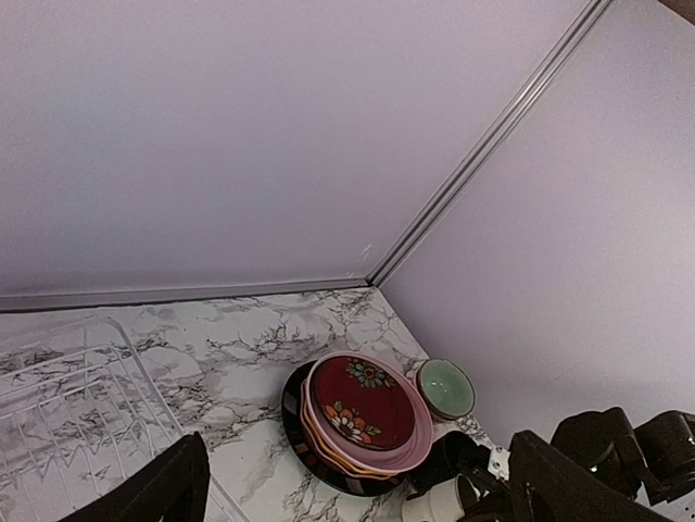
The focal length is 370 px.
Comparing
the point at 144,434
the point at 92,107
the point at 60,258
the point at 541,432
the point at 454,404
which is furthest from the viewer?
the point at 541,432

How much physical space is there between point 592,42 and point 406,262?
669 millimetres

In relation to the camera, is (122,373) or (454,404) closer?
(122,373)

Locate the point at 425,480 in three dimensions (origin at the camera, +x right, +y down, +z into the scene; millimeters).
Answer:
(104, 308, 469)

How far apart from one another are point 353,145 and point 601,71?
0.549 m

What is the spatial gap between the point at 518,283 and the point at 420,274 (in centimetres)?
23.2

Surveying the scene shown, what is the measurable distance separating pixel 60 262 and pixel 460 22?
63.9cm

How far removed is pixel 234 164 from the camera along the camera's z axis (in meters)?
0.432

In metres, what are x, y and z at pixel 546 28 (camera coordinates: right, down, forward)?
(0.374, -0.465, 0.539)

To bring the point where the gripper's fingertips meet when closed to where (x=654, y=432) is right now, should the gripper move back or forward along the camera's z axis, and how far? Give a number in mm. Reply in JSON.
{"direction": "forward", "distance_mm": 157}

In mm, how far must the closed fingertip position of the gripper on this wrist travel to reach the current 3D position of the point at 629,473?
312

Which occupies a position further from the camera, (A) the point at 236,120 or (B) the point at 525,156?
(B) the point at 525,156

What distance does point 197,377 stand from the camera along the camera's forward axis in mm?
430

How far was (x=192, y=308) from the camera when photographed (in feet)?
1.663

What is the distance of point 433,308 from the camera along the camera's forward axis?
82.3cm

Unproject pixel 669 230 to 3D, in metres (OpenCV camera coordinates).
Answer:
(0.577, -0.071, 0.497)

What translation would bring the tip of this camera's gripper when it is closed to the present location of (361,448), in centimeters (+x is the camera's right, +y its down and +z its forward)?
(0.7, 16.6, 31.9)

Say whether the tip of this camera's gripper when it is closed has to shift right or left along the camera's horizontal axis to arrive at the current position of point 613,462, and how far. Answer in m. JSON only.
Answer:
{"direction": "right", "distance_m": 0.219}

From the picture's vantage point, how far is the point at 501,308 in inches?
28.38

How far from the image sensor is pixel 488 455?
315mm

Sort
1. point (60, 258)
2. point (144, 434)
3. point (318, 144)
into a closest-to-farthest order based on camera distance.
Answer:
1. point (144, 434)
2. point (60, 258)
3. point (318, 144)

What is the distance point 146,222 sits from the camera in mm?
409

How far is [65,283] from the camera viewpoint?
38.1 centimetres

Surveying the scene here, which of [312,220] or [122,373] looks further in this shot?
[312,220]

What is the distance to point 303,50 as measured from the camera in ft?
1.190

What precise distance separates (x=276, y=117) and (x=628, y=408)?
0.782 meters

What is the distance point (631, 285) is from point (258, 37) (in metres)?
0.708
